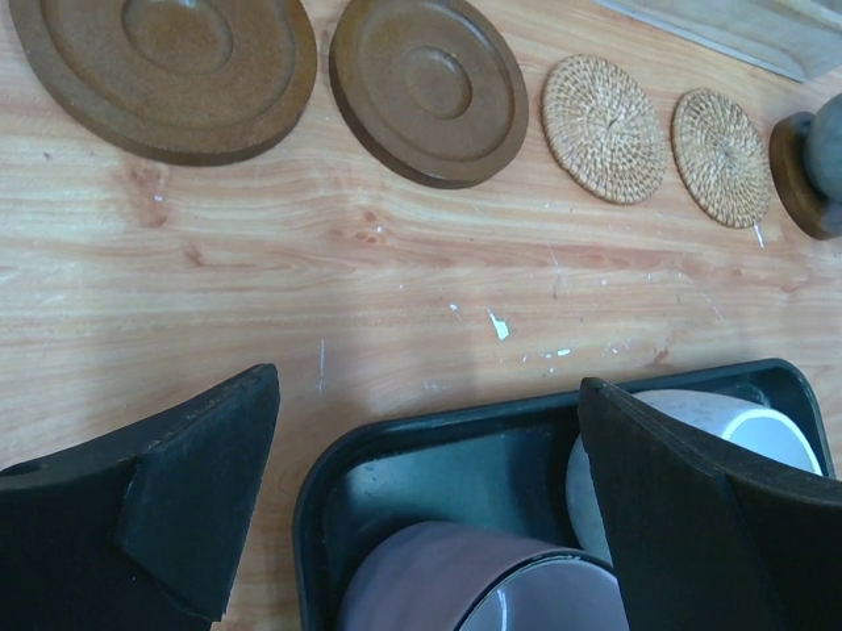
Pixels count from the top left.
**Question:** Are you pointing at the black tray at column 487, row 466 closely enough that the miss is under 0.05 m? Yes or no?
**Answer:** no

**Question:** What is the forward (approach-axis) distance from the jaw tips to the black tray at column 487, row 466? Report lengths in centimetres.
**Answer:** 2.1 cm

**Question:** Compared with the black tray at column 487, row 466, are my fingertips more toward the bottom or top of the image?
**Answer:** top

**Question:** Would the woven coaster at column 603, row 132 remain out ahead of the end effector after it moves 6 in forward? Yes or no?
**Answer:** yes

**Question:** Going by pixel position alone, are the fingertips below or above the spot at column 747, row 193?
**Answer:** below

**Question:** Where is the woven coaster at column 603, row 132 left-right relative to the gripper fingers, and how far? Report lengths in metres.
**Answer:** 0.103 m to the right

